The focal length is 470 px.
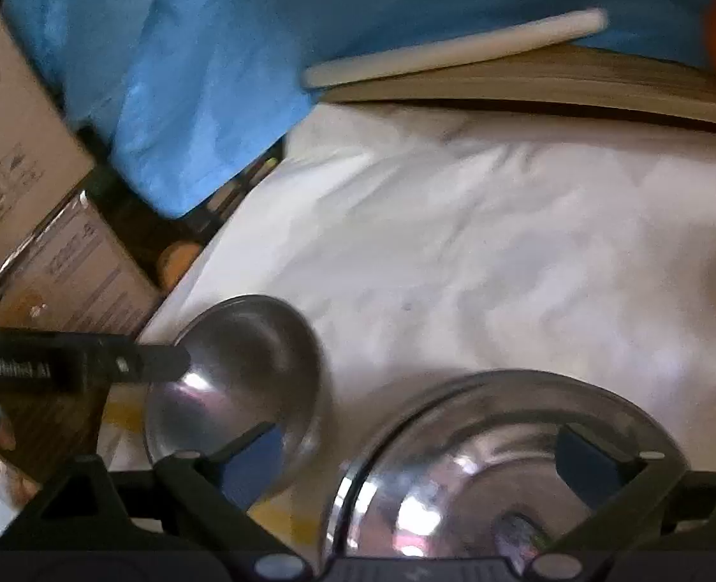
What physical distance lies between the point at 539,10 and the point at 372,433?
30.7 cm

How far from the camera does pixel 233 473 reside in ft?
0.33

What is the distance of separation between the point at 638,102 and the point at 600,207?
0.242 feet

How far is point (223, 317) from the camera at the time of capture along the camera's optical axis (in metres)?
0.28

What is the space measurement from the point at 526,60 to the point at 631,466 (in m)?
0.29

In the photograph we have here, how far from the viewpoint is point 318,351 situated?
24.0cm

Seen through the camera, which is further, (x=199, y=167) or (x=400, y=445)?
(x=199, y=167)

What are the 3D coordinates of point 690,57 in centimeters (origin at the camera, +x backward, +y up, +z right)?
(-21.8, 15.4, 20.4)

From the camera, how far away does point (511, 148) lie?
32.9 centimetres

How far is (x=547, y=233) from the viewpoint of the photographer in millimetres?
280

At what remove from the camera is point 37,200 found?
0.26 m

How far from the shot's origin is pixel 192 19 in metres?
0.25

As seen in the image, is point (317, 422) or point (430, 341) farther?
point (430, 341)

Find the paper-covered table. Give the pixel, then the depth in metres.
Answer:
(477, 254), 0.295 metres

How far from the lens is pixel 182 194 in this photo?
361mm

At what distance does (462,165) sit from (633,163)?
0.417 feet

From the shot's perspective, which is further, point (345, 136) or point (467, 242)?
point (345, 136)

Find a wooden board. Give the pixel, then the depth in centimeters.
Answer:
[604,83], 24.5 centimeters

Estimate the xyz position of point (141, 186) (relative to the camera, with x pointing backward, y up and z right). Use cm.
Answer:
(-33.5, 8.2, -17.0)

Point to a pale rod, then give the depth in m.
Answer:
(458, 46), 0.300 m

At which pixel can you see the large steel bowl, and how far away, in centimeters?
(502, 465), 19.9 centimeters
